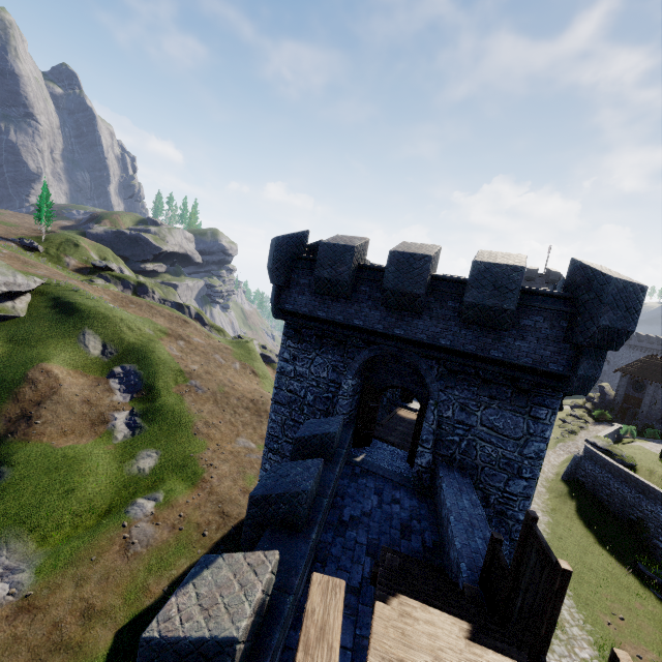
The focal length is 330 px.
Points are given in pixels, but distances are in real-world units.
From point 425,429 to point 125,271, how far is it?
75.0 meters

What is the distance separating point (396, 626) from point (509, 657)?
1507 millimetres

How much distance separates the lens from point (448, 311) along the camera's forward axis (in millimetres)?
10289

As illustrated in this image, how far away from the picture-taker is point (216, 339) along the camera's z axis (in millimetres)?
50000

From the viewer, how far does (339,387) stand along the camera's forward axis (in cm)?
1259

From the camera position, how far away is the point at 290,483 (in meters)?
7.00

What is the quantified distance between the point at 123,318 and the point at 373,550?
43.4 meters

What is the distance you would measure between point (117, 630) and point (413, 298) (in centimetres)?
1932

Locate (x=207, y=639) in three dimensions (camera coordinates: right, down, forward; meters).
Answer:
(-1.42, 3.54, 3.80)

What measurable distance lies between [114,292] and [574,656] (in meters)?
61.0

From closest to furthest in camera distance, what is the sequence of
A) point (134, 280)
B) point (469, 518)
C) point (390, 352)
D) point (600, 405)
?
point (469, 518) < point (390, 352) < point (600, 405) < point (134, 280)

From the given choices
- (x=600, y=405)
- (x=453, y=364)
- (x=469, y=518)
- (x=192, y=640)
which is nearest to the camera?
(x=192, y=640)

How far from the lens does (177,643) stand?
388 centimetres

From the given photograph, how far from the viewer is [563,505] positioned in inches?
1160

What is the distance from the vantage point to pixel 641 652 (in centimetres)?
1714

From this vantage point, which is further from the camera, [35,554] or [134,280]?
[134,280]

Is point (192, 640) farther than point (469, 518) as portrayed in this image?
No

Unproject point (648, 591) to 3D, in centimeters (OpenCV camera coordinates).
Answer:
(2053, 1685, 2144)

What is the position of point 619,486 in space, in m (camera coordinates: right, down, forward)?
(24.12, 13.04, 27.72)

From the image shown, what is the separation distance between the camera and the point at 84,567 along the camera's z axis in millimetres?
17375

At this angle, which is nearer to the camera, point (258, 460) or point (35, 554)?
point (35, 554)

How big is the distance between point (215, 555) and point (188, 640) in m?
1.36

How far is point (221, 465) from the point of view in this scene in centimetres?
2656
